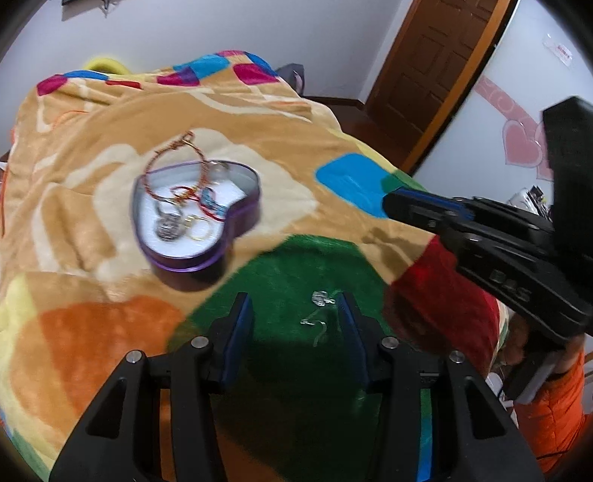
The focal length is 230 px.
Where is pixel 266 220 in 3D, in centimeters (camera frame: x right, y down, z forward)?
(-2.4, -1.7, 18.6)

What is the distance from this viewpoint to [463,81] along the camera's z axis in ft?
2.075

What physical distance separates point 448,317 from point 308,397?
136mm

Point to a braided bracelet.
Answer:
[175,163]

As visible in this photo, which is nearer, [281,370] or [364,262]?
[281,370]

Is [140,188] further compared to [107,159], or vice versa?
[107,159]

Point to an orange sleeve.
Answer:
[559,404]

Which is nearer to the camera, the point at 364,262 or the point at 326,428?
the point at 326,428

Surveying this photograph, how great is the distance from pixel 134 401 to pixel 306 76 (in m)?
1.895

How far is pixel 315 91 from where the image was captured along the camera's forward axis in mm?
1607

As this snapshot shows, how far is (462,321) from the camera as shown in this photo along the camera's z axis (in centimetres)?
16.2

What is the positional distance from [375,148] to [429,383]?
1749 mm

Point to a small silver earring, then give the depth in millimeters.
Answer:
(320, 299), 151 millimeters

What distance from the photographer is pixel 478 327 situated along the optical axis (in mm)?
163

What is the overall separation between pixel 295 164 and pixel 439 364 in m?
0.221

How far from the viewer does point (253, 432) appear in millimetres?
88

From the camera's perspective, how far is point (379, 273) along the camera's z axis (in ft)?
0.563

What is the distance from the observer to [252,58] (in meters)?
0.528

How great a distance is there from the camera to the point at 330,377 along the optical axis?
0.121 m

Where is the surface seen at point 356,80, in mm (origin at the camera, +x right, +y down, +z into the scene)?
(533, -1436, 1656)
